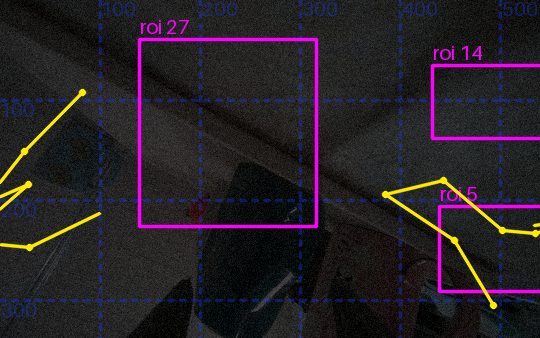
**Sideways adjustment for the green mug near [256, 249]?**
0.001 m left.

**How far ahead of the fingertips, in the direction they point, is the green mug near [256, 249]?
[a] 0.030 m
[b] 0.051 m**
a

